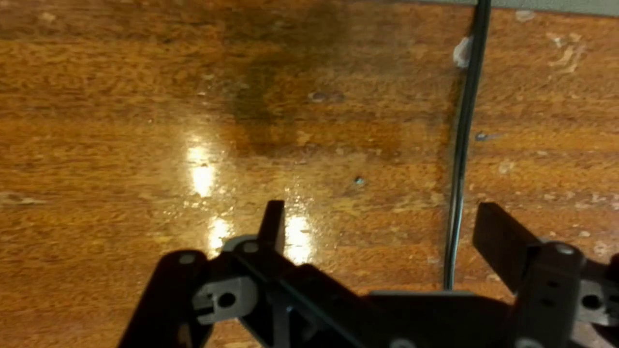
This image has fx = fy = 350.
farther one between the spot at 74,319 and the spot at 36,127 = the spot at 74,319
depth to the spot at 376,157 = 8 inches
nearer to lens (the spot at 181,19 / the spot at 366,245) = the spot at 181,19
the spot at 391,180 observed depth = 8 inches
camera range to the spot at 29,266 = 8 inches
